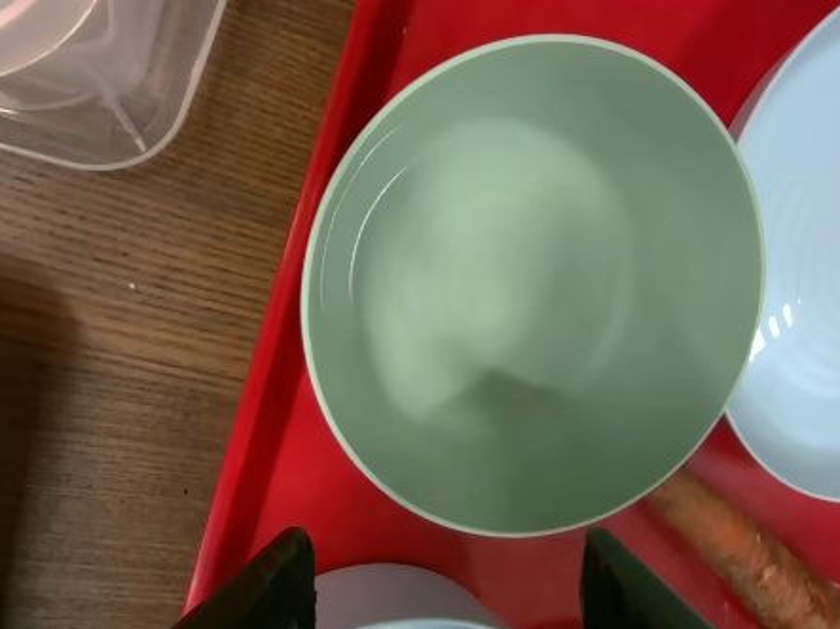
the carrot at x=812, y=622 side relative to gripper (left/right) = Right.
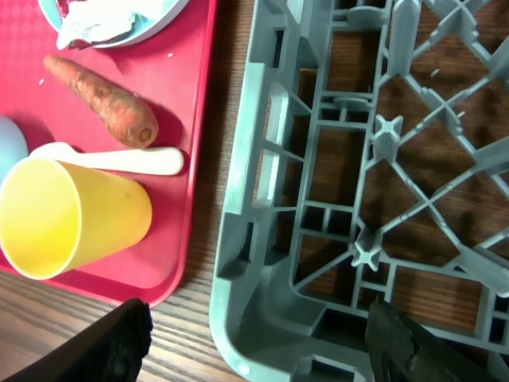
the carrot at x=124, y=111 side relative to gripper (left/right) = Left.
